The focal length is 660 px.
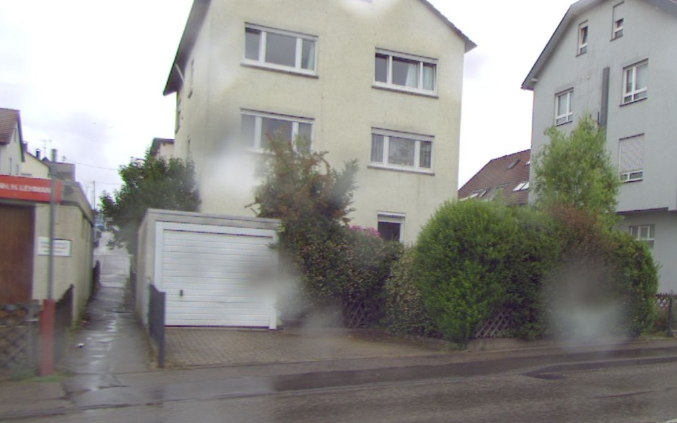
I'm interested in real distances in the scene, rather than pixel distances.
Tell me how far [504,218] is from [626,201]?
1483 centimetres

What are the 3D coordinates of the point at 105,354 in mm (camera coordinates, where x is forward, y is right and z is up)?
(10079, -3491, -2079)

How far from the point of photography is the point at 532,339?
511 inches

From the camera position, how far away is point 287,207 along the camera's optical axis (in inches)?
582

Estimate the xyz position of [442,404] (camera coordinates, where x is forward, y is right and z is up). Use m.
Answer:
(12.38, 2.00, -3.56)

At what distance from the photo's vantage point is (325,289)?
49.8 feet

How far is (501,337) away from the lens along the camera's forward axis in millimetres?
12723

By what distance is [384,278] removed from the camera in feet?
51.2

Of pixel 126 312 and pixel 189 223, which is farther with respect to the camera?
pixel 126 312

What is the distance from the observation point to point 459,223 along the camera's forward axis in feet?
40.9

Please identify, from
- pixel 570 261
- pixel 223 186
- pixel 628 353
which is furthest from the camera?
pixel 223 186

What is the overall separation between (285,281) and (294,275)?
247 millimetres

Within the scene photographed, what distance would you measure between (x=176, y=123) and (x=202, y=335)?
798 inches

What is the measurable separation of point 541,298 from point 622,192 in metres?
14.2

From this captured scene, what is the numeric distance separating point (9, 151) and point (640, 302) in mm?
50529

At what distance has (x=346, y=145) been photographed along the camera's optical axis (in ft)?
75.5

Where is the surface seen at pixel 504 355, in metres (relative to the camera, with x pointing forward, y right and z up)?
(12.68, 3.28, -2.73)

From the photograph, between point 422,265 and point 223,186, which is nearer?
point 422,265

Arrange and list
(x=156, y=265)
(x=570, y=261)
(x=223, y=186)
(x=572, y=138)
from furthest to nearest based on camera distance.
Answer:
(x=223, y=186), (x=572, y=138), (x=156, y=265), (x=570, y=261)

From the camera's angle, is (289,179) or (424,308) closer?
(424,308)

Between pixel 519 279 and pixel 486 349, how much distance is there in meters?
1.60

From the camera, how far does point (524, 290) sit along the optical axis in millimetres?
12685

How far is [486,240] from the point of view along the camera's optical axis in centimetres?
1231
